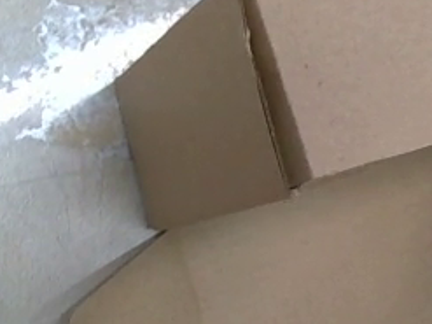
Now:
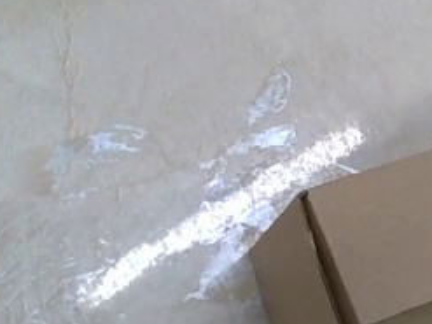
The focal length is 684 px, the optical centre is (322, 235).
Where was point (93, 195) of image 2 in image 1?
out of view
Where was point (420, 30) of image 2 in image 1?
out of view
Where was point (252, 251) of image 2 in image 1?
[119, 82]
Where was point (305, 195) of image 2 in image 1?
out of view
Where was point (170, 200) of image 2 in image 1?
out of view
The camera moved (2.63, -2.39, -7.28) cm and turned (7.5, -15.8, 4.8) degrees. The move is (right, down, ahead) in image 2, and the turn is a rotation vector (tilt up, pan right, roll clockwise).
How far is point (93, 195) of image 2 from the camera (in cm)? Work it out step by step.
In image 1: out of view, so can't triangulate
Estimated depth: about 29.2 cm
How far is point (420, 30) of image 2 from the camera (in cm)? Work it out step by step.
In image 1: out of view, so can't triangulate
Estimated depth: about 35.5 cm
